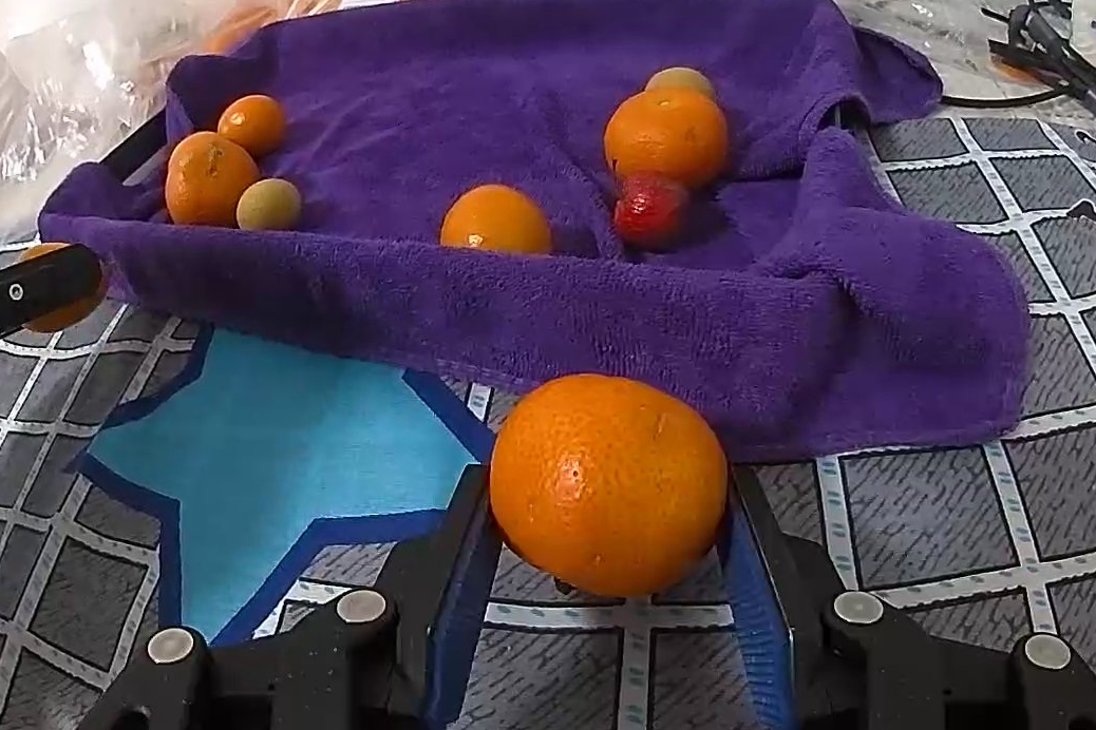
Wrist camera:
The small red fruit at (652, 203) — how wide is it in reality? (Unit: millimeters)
Maybe 19 millimeters.
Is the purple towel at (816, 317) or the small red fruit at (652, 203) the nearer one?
The purple towel is in front.
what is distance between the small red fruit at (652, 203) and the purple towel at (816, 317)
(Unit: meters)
Best guess: 0.067 meters.
